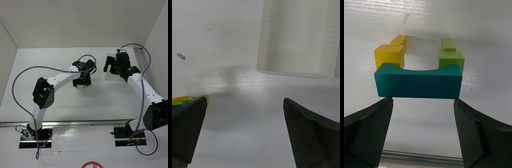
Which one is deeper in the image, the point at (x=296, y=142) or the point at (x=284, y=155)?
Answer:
The point at (x=284, y=155).
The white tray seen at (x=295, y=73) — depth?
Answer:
313mm.
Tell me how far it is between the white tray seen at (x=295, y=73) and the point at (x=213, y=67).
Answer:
207mm.
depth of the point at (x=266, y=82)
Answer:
329mm.
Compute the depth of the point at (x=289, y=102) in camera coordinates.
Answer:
130mm.
